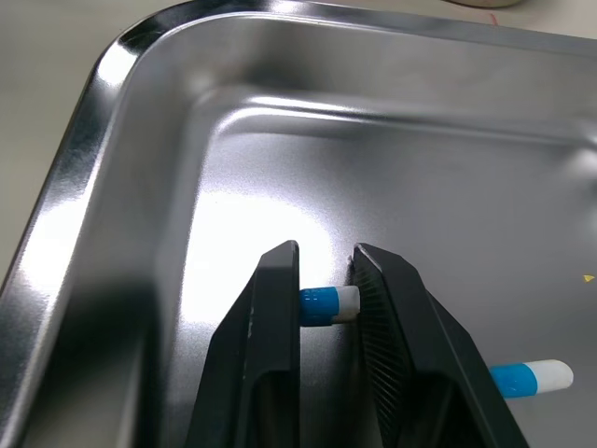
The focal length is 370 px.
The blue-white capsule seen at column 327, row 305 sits 91 mm from the camera.
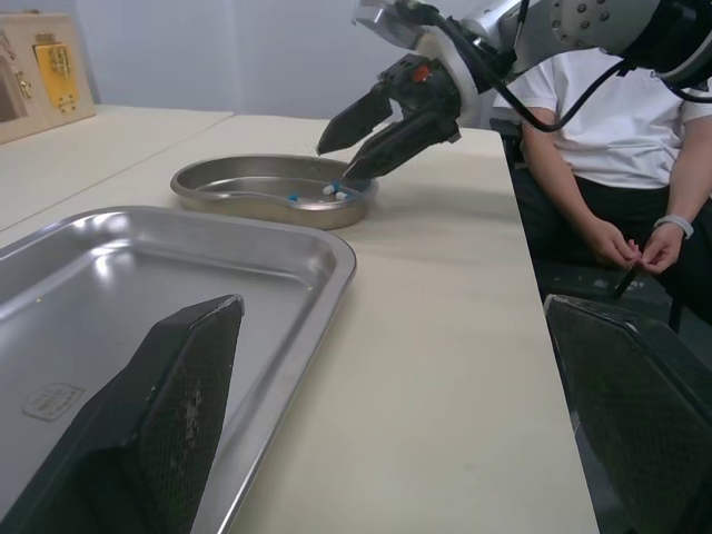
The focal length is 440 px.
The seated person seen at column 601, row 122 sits 926 mm from the camera.
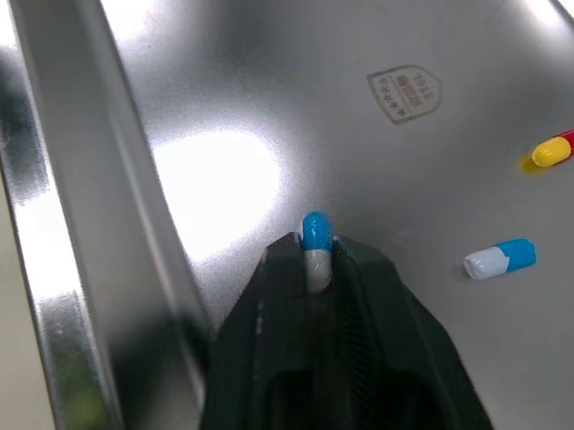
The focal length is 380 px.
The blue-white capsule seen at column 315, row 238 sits 100 mm from the camera.
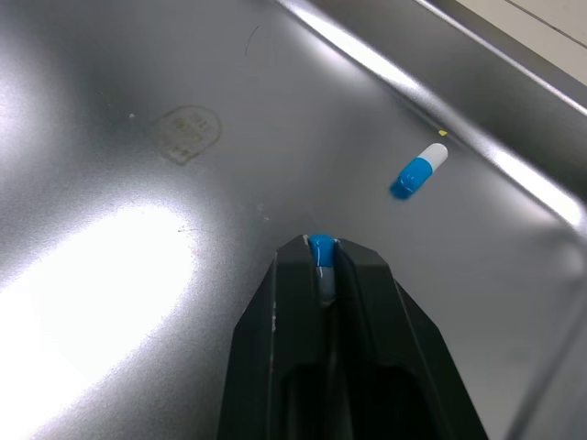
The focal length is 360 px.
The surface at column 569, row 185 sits 123 mm from the camera.
